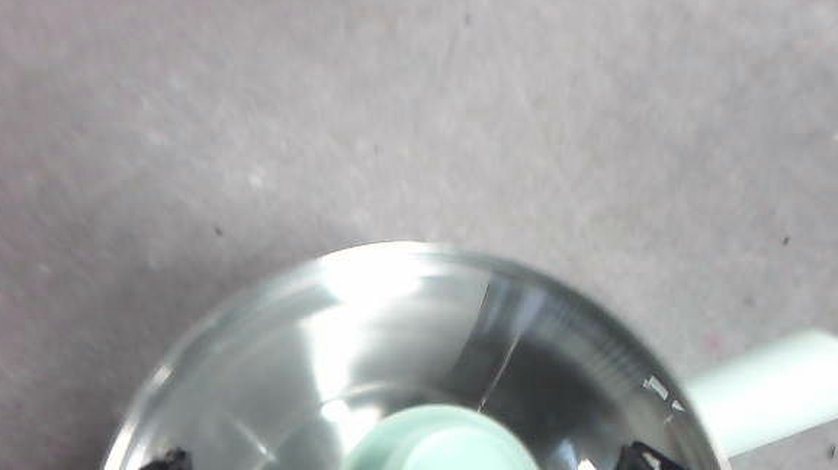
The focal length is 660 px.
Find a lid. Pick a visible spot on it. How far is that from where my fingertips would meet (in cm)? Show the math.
Where the fingertips would meet: at (412, 466), depth ~ 12.3 cm
Lid: at (372, 332), depth ~ 19.6 cm
Forward = object depth - fingertip depth = 19.6 - 12.3 = 7.3 cm
Right of the fingertips ~ -1.1 cm
Down from the fingertips ~ -2.2 cm
Straight-line distance = sqrt(forward**2 + right**2 + down**2) = sqrt(7.3**2 + (-1.1)**2 + (-2.2)**2) = 7.7 cm
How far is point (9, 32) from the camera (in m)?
0.397
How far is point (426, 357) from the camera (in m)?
0.205
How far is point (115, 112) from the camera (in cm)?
37.9
